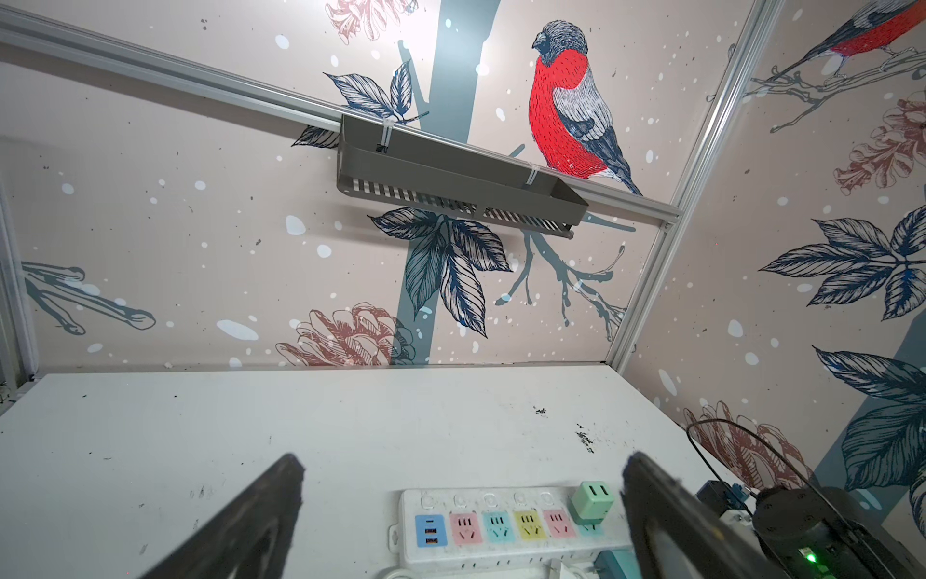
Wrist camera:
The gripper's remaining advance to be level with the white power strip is 6.2 inches.
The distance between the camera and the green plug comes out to 15.9 inches.
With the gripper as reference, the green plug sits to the right.
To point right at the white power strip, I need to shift 0.1 inches right and 12.7 inches down.
